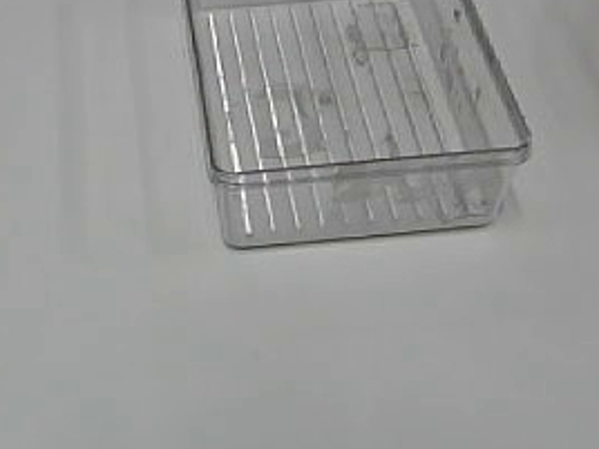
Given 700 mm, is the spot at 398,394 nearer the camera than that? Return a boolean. true
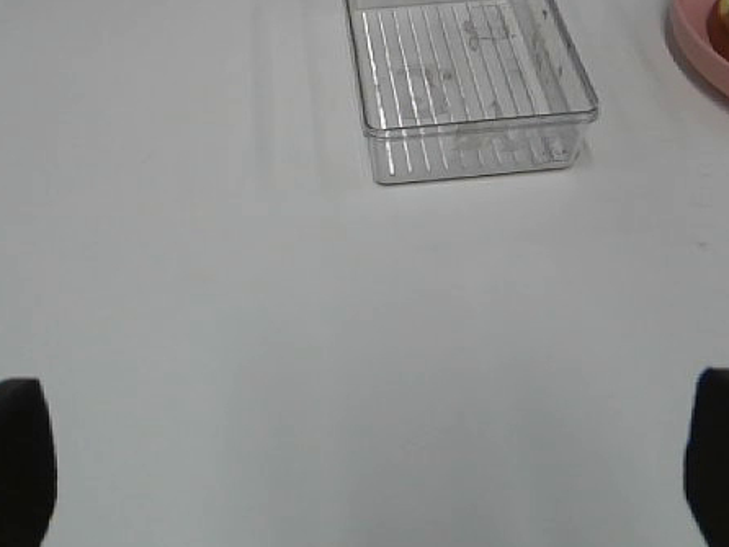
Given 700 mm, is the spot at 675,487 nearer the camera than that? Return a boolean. true
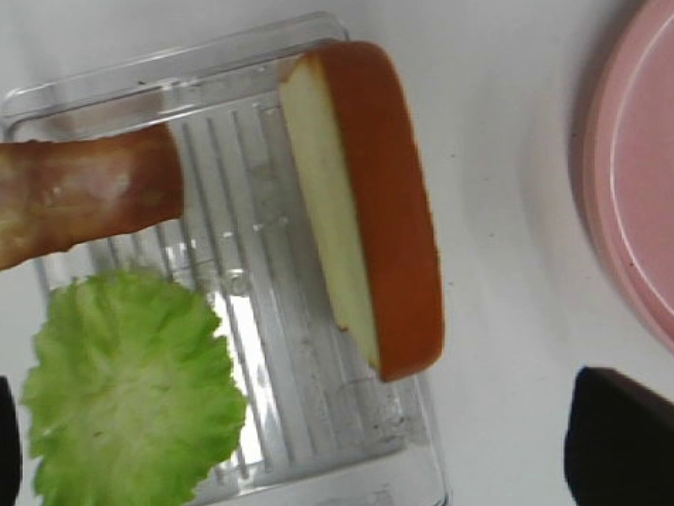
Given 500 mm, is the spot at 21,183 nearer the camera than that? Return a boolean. true
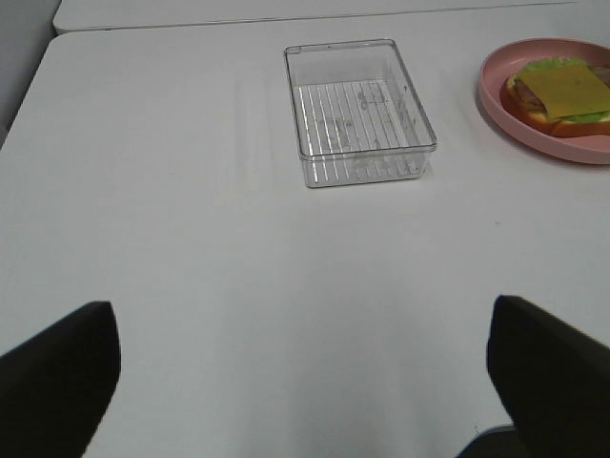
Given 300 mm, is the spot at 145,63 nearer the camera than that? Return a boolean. false
